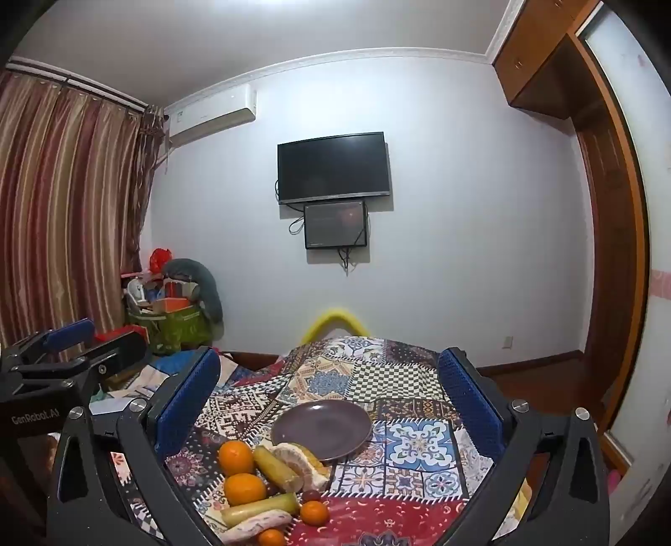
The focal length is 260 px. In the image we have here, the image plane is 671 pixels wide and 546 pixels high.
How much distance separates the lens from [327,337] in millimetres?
1742

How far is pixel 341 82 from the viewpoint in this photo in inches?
60.46

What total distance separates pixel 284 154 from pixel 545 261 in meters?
2.031

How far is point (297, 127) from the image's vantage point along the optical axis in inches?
64.68

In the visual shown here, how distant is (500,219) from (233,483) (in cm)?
188.5

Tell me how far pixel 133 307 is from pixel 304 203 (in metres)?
1.512

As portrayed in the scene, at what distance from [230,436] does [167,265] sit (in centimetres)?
178.6

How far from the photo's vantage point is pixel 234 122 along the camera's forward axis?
5.648 feet

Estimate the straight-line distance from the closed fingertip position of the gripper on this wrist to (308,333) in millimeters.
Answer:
1673

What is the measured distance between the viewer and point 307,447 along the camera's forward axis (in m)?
0.401

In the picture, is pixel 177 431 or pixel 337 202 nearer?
pixel 177 431

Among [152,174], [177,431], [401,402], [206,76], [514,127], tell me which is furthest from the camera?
[152,174]

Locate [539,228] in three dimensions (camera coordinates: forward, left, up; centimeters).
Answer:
(137.6, -151.7, 35.9)

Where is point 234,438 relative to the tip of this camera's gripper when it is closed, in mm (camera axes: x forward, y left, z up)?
(284, 184, -276)

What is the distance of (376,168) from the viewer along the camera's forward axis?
1517 mm

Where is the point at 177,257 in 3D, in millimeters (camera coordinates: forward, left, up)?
(1933, 1275, 176)

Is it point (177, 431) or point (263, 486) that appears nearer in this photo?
point (177, 431)

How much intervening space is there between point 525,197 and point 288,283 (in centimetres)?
181.5

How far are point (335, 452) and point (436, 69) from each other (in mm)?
2295

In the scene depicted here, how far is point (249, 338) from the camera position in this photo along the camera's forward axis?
74.09 inches

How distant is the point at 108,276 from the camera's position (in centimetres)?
142.4

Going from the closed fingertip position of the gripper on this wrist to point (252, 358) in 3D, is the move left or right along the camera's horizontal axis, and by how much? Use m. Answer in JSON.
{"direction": "left", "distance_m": 0.368}

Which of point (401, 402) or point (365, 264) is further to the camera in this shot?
point (365, 264)

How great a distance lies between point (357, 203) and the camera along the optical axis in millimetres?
1560

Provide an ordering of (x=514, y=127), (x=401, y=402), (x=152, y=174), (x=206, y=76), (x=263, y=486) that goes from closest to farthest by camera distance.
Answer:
1. (x=263, y=486)
2. (x=401, y=402)
3. (x=514, y=127)
4. (x=206, y=76)
5. (x=152, y=174)

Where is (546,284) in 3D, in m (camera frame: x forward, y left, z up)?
(1.411, -1.610, -0.042)

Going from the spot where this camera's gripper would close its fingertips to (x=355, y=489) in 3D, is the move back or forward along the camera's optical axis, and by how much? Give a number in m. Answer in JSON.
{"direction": "forward", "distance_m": 0.159}
